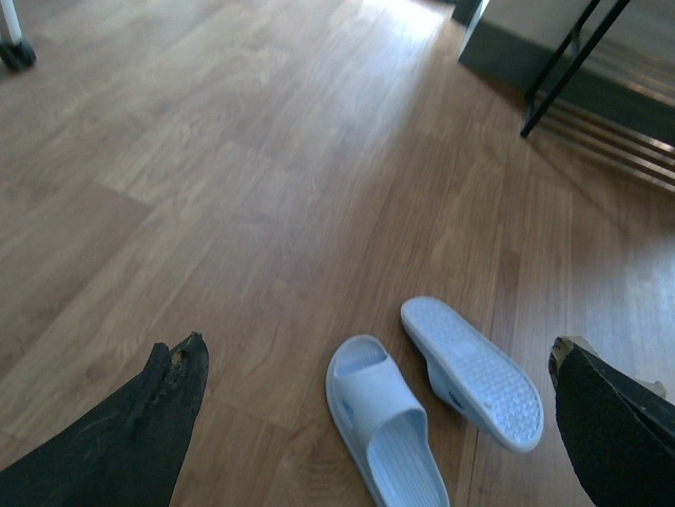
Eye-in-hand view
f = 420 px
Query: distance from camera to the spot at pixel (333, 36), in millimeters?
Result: 1059 mm
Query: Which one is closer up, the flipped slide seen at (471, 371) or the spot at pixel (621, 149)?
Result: the flipped slide seen at (471, 371)
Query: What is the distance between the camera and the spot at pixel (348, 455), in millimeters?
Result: 493 mm
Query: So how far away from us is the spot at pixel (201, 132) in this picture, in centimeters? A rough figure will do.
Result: 74 cm
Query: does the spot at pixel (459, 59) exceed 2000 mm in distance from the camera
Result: no
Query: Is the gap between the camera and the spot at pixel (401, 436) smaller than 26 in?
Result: yes
